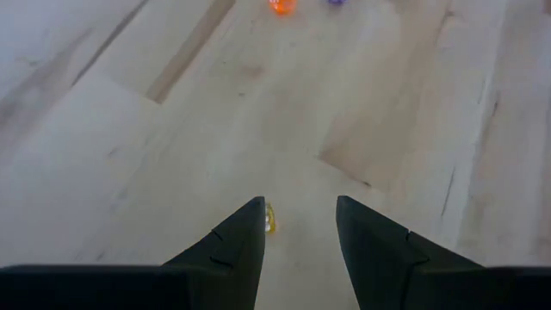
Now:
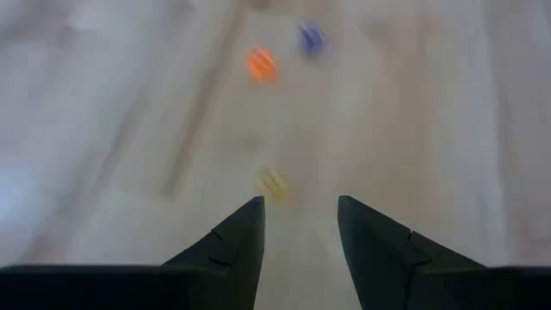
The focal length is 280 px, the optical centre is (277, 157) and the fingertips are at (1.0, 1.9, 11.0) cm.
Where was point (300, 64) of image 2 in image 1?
[322, 11]
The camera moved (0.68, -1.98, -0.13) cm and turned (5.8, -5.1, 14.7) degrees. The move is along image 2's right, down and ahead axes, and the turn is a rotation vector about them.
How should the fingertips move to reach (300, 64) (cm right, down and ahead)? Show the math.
Match in image 1: (322, 11)
Lens distortion: small
Corrected for the turn = (322, 11) rotated by (-5.8, 5.1, -14.7) degrees = (311, 34)
Parallax in y = 34 - 64 = -30 px
Pixels from centre = 34 - 157 = -123 px
Depth = (focal length * move down - pixels from centre * move ahead) / parallax = (280 * (-1.98) - (-123) * (-0.13)) / (-30) = (-554.4 - 15.99) / (-30) = -570.39 / (-30) = 19.0 cm
Right of the camera = (x - centre x) * depth / focal length = (300 - 277) * 19.0 / 280 = 1.6 cm
Down from the camera = (y - centre y) * depth / focal length = (64 - 157) * 19.0 / 280 = -6.3 cm
From the fingertips = (right, down, depth) - fingertips = (1.6, -6.3, 19.0) - (1.0, 1.9, 11.0) = (0.6, -8.2, 8.0) cm
Between the fingers? no
